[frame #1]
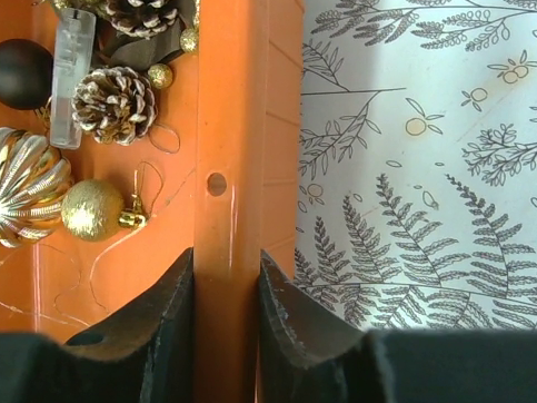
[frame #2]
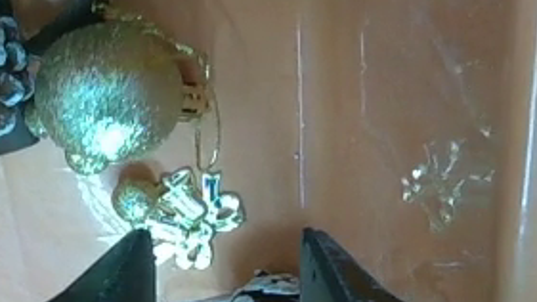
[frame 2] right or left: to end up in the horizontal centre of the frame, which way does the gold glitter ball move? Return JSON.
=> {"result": "right"}
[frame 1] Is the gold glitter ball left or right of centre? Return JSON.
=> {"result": "left"}
